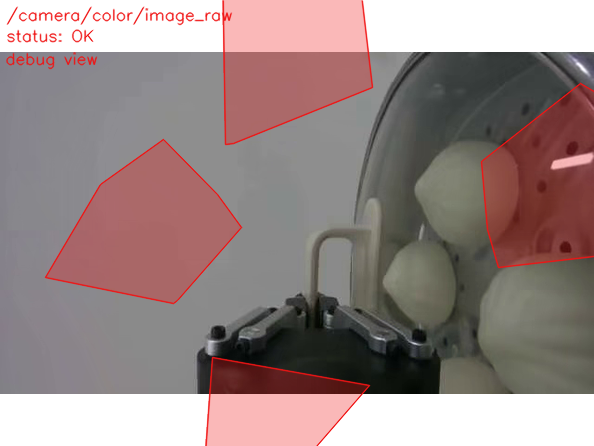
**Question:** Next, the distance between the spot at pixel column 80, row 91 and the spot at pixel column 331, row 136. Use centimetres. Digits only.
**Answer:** 39.1

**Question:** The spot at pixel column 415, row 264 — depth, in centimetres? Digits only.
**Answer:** 26.3

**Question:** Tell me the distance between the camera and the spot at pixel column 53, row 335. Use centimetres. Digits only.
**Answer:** 46.7

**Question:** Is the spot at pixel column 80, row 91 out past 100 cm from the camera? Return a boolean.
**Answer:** False

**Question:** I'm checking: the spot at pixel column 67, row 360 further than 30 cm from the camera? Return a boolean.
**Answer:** True

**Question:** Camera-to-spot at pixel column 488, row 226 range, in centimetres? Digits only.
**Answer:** 19.8

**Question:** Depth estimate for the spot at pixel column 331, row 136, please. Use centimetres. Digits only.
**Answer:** 49.0

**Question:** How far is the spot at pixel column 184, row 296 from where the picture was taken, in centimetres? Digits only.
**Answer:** 49.2

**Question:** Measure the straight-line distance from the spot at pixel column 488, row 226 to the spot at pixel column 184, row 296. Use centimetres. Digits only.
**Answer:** 44.2

